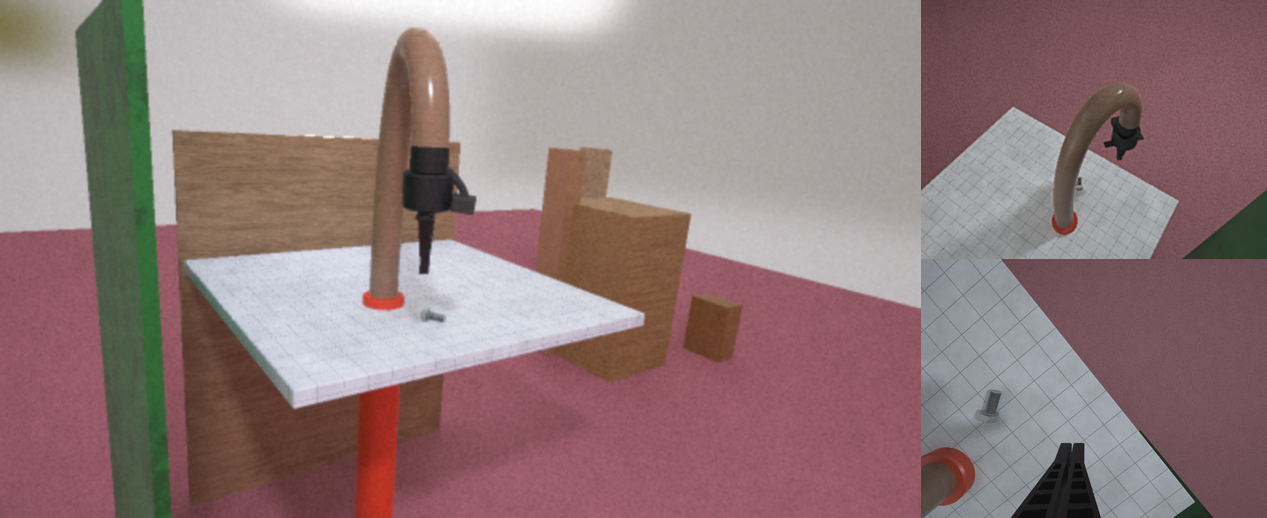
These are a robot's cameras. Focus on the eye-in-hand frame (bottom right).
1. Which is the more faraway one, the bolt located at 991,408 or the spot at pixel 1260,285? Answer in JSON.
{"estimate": "spot at pixel 1260,285"}
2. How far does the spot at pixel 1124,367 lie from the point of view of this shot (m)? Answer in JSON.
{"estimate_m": 0.955}
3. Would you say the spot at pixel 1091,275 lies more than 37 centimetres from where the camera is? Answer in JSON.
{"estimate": true}
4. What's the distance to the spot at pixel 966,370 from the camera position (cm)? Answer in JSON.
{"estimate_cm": 25.2}
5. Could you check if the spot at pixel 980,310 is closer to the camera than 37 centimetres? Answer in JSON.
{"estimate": true}
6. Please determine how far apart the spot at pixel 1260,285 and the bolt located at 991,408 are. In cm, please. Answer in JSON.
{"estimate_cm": 144.7}
